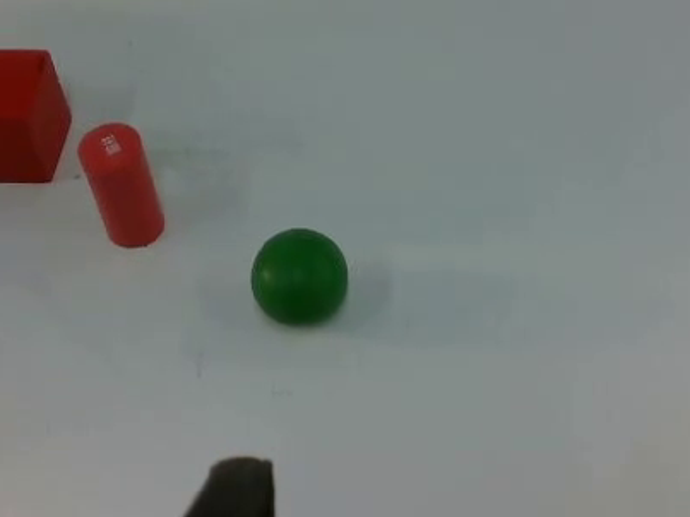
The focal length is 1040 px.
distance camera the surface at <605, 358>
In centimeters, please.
45.8 centimeters.
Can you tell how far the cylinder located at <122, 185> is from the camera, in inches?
18.7 inches.
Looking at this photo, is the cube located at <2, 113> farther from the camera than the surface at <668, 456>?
Yes.
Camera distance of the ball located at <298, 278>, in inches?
17.8 inches.
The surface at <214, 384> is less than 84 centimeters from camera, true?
Yes.
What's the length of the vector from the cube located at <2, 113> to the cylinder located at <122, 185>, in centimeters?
7.7 centimeters.
